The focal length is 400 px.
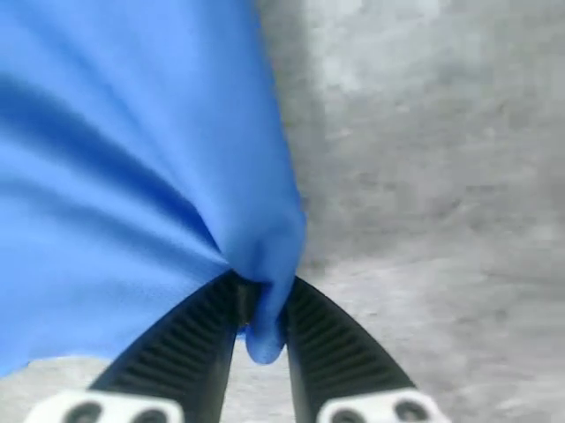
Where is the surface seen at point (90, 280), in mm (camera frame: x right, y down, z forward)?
(-69, 24, 139)

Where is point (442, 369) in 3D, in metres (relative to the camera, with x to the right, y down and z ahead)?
(0.057, 0.059, 0.148)

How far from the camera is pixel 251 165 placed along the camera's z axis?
0.108 metres

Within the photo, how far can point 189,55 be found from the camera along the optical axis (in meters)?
0.095

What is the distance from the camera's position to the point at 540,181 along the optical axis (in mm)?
106

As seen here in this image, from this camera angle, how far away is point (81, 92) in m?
0.106

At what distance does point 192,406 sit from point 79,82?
8.5 centimetres

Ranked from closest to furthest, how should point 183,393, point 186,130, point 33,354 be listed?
point 183,393
point 186,130
point 33,354

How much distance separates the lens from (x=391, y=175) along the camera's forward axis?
0.356ft

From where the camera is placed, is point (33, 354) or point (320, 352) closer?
point (320, 352)

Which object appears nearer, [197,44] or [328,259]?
[197,44]

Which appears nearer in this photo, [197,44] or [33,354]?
[197,44]

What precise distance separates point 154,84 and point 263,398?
0.138m

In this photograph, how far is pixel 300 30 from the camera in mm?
90

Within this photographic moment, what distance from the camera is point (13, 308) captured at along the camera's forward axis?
15.0 centimetres

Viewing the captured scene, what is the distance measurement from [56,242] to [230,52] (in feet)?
0.285

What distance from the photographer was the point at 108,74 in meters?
0.102

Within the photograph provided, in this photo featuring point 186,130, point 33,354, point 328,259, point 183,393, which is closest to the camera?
point 183,393

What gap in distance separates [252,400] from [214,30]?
15.0 centimetres

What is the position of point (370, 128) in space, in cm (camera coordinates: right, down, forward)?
(2.0, -2.1, 10.2)

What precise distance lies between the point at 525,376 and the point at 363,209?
0.317 ft

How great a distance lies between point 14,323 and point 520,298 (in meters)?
0.181

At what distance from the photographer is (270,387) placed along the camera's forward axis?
16.9 cm
